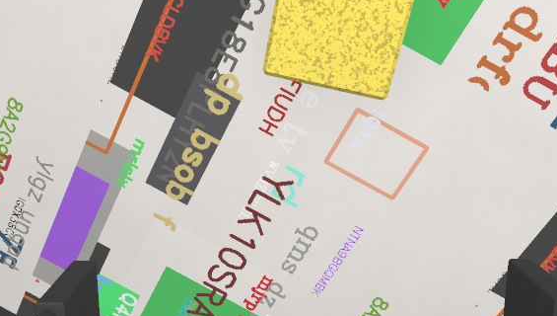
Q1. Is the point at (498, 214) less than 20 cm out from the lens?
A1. no

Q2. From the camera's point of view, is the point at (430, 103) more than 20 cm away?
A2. yes

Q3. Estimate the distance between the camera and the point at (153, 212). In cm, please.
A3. 31.7 cm

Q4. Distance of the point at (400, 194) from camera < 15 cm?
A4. no

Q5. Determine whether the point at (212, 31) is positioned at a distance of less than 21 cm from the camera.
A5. no

